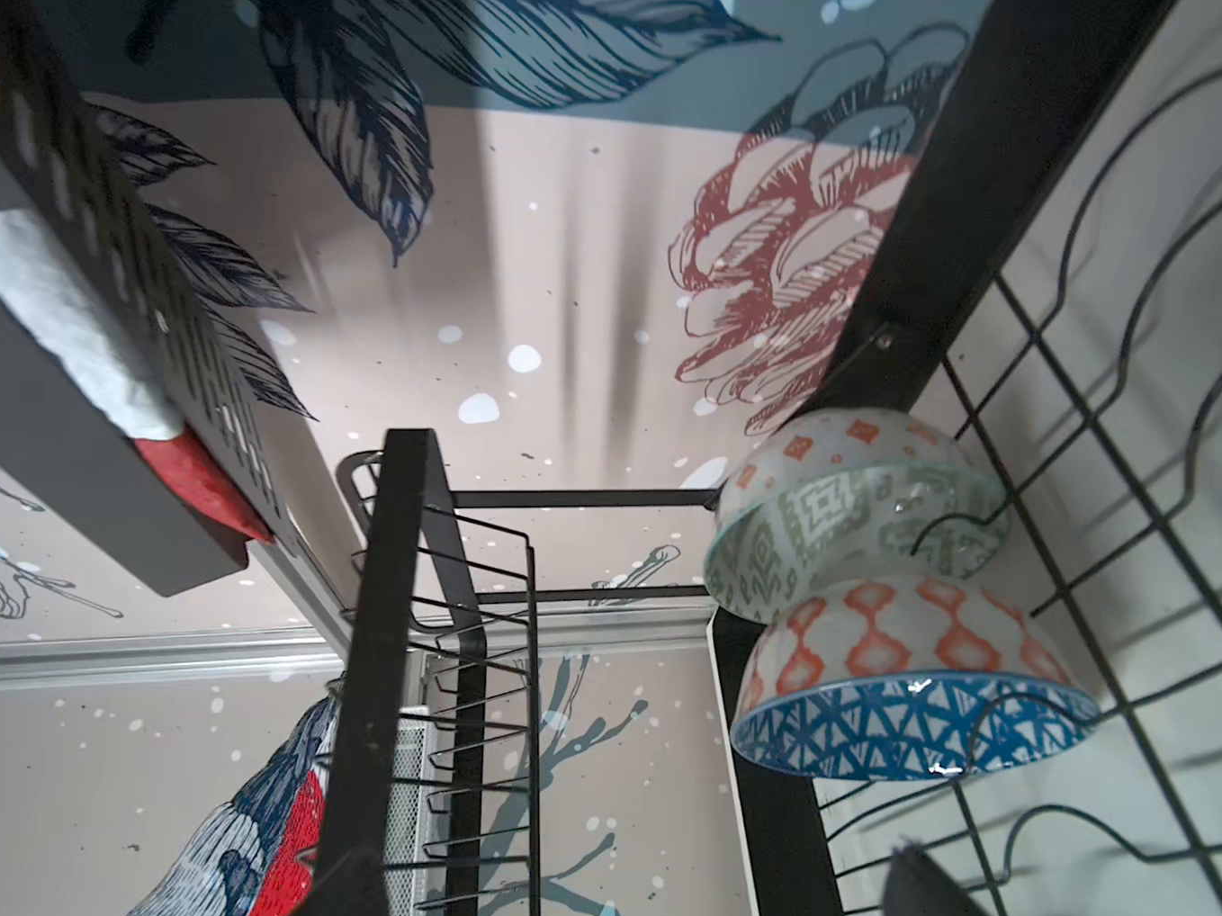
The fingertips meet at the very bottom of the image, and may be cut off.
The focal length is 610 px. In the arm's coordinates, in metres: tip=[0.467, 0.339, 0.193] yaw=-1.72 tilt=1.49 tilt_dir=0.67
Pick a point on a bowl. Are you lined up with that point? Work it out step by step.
Bowl: at (923, 698)
Where the gripper would land, going straight down: (628, 876)
Offset right in the picture ~ -0.143 m, ignoring height (the point only appears right of the landing spot because of the viewpoint)
Offset up in the picture ~ 0.029 m
Picture right, in the arm's axes = (cos(yaw), sin(yaw)) = (cos(-1.72), sin(-1.72)) = (-0.149, -0.989)
Picture up, in the arm's axes = (-sin(yaw), cos(yaw)) = (0.989, -0.149)
Move = offset right * picture right + offset up * picture up = -0.143 * (-0.149, -0.989) + 0.029 * (0.989, -0.149) = (0.050, 0.137) m
Target = tip + move = (0.467, 0.339) + (0.050, 0.137) = (0.517, 0.476) m
Length of the move = sqrt(0.050**2 + 0.137**2) = 0.146 m
Lined up (within 0.02 m)? 0.146 >= 0.02, so no
